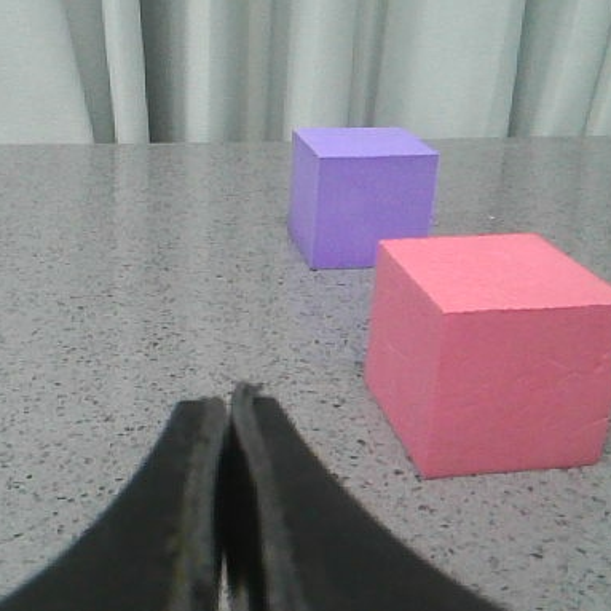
For the purple cube at (362, 182) to have a larger x coordinate than the pink-red block at (498, 339), which way must the x-axis increase across the image: left or right?
left
Suppose you tipped the photo onto its side so its top edge faced right. Which of the purple cube at (362, 182) or the pink-red block at (498, 339) would sit nearer the left edge?
the pink-red block
Scanning this photo from top to bottom, which of the pink-red block at (498, 339) or the purple cube at (362, 182) do you reach last?
the pink-red block
